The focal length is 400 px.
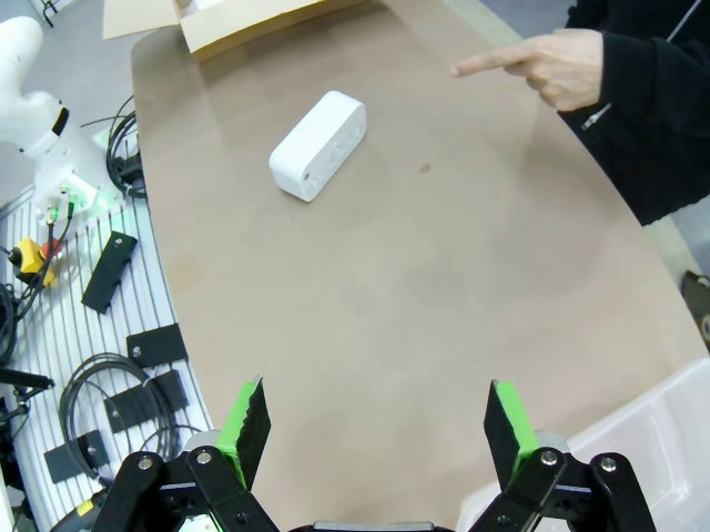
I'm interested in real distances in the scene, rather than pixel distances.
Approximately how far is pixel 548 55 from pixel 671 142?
0.339 meters

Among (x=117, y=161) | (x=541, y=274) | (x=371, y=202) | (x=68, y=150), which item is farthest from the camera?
(x=117, y=161)

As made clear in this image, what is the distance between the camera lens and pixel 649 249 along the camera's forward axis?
17.30 inches

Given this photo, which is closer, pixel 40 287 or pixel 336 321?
pixel 336 321

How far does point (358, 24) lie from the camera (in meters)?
0.614

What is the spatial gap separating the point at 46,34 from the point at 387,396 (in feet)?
13.992

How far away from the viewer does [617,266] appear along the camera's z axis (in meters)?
0.436

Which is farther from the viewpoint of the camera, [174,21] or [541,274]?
[174,21]

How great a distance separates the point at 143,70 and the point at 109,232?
32.1 cm

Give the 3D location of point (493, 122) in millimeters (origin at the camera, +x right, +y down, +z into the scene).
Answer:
(196, -216, 520)

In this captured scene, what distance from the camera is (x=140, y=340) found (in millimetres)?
581

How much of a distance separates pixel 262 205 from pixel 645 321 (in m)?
0.510

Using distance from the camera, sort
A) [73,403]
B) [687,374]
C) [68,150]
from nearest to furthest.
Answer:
1. [687,374]
2. [73,403]
3. [68,150]

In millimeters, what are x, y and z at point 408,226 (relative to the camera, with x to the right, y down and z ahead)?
(63, -56, 472)

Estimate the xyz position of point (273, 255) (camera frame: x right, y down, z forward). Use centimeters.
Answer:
(-9.8, -2.2, 47.1)

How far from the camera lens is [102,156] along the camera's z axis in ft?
2.232

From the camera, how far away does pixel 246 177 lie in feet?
1.682

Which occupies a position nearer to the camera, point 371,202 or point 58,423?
point 371,202

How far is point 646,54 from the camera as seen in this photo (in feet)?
0.911

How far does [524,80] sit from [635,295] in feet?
1.208

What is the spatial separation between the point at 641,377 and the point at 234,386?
1.576 feet

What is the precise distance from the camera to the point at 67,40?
90.18 inches

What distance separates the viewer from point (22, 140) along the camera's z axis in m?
0.480
